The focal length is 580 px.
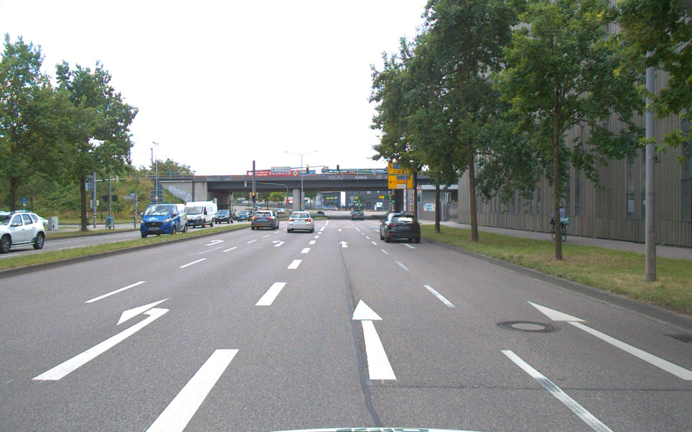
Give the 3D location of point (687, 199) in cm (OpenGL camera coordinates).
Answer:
(1259, 47, -2180)

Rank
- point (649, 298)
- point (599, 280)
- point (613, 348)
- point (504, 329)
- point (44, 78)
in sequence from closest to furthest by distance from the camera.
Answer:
point (613, 348) → point (504, 329) → point (649, 298) → point (599, 280) → point (44, 78)

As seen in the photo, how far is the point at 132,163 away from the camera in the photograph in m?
46.6

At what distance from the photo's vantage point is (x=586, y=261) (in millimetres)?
15901

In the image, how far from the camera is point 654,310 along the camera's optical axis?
29.5 feet

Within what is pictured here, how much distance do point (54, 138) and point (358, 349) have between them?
35894mm

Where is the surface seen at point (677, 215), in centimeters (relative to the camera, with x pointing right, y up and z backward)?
(1258, -10, -2251)

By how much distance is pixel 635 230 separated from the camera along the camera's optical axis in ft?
83.8

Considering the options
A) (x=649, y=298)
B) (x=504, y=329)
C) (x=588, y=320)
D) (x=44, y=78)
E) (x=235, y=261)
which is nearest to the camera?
(x=504, y=329)

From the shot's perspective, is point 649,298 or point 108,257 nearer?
point 649,298

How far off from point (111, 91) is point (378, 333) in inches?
1690

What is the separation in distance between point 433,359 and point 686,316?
14.6ft

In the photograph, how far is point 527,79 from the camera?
15.9 metres

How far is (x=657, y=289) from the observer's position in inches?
405

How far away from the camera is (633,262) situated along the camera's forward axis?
15388 millimetres

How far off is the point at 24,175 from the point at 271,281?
28469 millimetres

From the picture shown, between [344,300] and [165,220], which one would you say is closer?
[344,300]

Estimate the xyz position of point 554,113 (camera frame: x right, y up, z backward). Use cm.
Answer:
(585, 272, -1679)

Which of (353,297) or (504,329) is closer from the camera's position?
(504,329)

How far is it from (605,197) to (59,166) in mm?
34561

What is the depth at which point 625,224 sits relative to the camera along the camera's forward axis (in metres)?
26.4

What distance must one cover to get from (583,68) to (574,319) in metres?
9.43

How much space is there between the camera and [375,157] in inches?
1758
